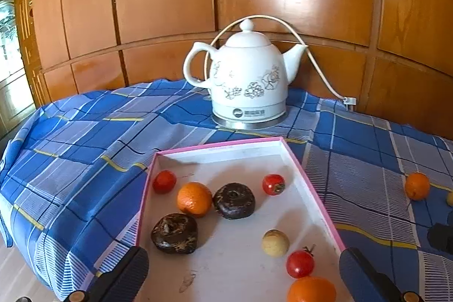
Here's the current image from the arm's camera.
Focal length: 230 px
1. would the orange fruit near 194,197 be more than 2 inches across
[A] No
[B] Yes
A
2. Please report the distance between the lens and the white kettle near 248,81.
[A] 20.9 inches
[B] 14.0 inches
B
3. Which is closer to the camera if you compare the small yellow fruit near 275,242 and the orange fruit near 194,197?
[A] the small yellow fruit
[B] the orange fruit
A
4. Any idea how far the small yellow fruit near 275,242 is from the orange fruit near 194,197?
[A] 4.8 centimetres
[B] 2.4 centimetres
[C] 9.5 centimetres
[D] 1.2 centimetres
C
